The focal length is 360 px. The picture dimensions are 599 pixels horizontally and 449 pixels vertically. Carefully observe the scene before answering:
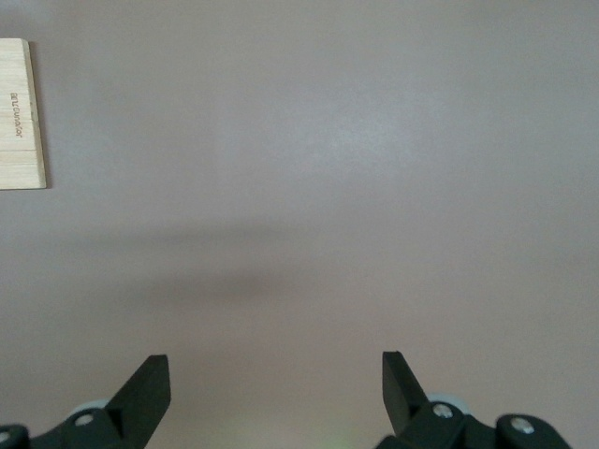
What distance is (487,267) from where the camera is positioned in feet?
2.130

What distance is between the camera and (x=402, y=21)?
59.5cm

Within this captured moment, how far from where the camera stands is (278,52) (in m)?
0.599

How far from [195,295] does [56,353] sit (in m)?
0.282

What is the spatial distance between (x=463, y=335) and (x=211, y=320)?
0.463 m

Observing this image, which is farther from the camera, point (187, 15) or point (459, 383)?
point (459, 383)

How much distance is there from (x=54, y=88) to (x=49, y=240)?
0.858 ft

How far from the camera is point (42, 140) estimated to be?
611 mm

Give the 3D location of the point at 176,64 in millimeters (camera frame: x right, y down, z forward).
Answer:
(-209, -270, 600)

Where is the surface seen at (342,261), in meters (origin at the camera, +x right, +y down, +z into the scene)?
(0.071, 0.063, 0.645)

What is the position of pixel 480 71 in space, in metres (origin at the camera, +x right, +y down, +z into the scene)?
(0.302, -0.261, 0.606)

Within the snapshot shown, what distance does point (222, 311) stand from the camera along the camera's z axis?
655mm

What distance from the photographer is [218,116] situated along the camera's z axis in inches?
24.06

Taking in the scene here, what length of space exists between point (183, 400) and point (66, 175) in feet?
1.505

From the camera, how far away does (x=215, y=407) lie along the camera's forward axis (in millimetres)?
678

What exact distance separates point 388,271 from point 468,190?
0.199m

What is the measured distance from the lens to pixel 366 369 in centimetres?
67.1

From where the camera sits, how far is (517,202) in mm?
635

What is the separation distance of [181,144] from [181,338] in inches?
13.69

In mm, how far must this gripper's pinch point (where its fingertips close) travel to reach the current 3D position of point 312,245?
478

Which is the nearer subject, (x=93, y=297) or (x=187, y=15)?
(x=187, y=15)

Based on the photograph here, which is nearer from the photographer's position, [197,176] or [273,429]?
[197,176]

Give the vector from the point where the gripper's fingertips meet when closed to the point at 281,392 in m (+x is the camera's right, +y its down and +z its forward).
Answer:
(-0.028, 0.252, 0.511)

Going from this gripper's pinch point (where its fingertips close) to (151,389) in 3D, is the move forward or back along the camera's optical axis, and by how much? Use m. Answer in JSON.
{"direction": "back", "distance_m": 0.032}

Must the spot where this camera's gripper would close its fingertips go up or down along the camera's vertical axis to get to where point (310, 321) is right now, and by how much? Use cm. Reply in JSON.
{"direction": "down", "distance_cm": 11.4}
